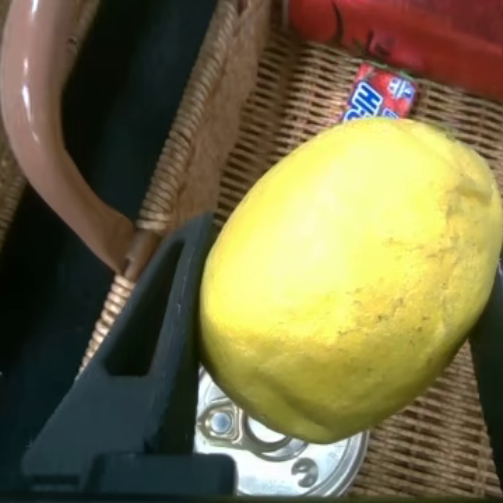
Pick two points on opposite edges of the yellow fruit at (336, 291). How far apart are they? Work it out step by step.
Real size ≈ 7.4 cm
Edge pixels: (249, 412), (449, 138)
Size in the image = √((449 - 249)² + (412 - 138)²) = 339 px
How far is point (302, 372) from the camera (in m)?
0.089
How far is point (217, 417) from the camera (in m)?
0.162
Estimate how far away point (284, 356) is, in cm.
8.9
